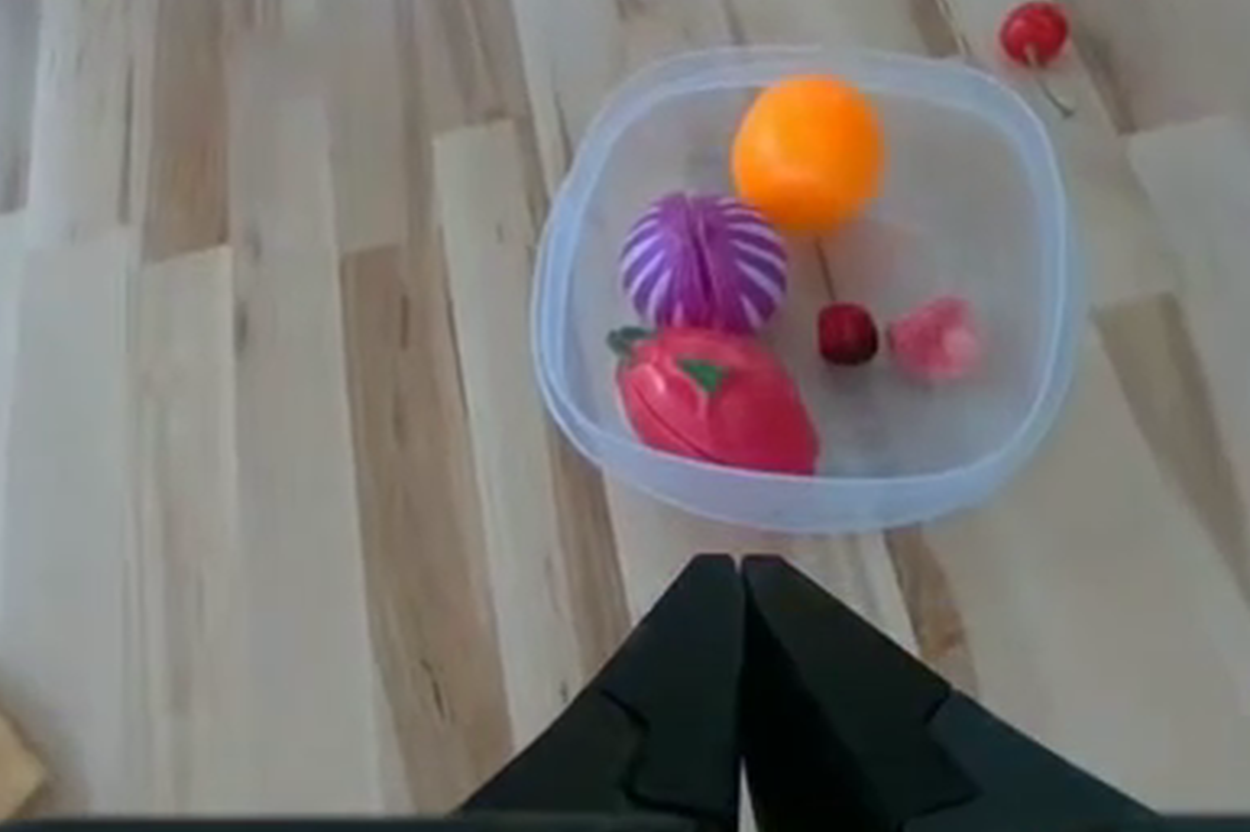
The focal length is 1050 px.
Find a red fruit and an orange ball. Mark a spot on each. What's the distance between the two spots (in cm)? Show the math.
Red fruit: at (710, 399), depth ≈ 33.1 cm
Orange ball: at (804, 153), depth ≈ 35.9 cm
Gap in the image plane ≈ 9.1 cm
Depth gap = 35.9 - 33.1 = 2.8 cm
Total distance = √(gap in the image plane² + depth gap²) = √(9.1² + 2.8²) = 9.5 cm
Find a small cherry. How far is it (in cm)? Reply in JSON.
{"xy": [1034, 27], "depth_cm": 40.8}
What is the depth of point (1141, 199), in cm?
38.7
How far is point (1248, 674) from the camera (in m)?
0.318
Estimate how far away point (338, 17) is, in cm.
46.9
